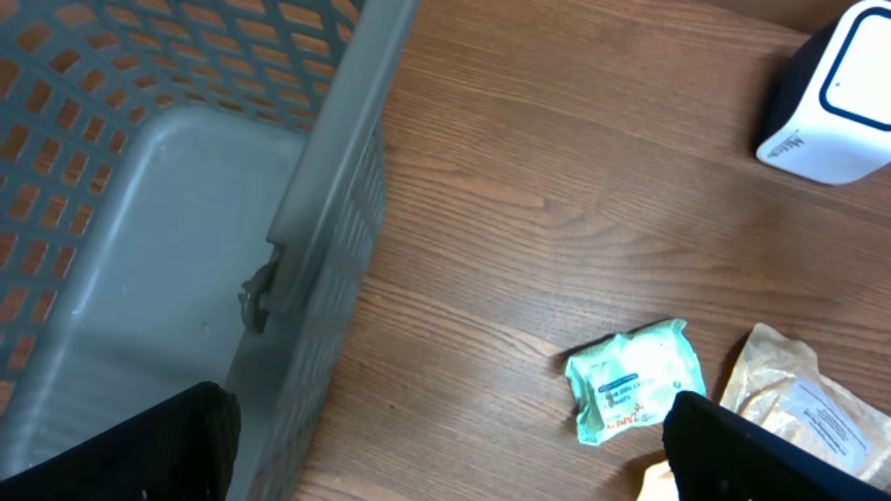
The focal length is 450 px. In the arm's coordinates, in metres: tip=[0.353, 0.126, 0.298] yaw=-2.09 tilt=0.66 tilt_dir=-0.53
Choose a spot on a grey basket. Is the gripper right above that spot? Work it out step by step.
Grey basket: pixel (190, 180)
Going straight down, the gripper lands at: (441, 360)
Offset right in the picture: about -0.223 m
Offset up in the picture: about 0.152 m
Picture right, in the arm's axes = (cos(yaw), sin(yaw)) = (cos(-2.09), sin(-2.09)) = (-0.496, -0.868)
Picture up, in the arm's axes = (-sin(yaw), cos(yaw)) = (0.868, -0.496)
Move = offset right * picture right + offset up * picture up = -0.223 * (-0.496, -0.868) + 0.152 * (0.868, -0.496) = (0.243, 0.118) m
Goal = tip + move = (0.353, 0.126) + (0.243, 0.118) = (0.596, 0.244) m
Length of the move = sqrt(0.243^2 + 0.118^2) = 0.270 m
Lined up (within 0.02 m)? 0.270 >= 0.02, so no
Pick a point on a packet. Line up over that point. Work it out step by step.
Packet: pixel (629, 373)
Going straight down, the gripper lands at: (441, 360)
Offset right in the picture: about 0.153 m
Offset up in the picture: about -0.008 m
Picture right, in the arm's axes = (cos(yaw), sin(yaw)) = (cos(-2.09), sin(-2.09)) = (-0.496, -0.868)
Picture up, in the arm's axes = (-sin(yaw), cos(yaw)) = (0.868, -0.496)
Move = offset right * picture right + offset up * picture up = 0.153 * (-0.496, -0.868) + (-0.008) * (0.868, -0.496) = (-0.083, -0.129) m
Goal = tip + move = (0.353, 0.126) + (-0.083, -0.129) = (0.270, -0.003) m
Length of the move = sqrt((-0.083)^2 + (-0.129)^2) = 0.153 m
Lined up before the move (within 0.02 m)? 0.153 >= 0.02, so no
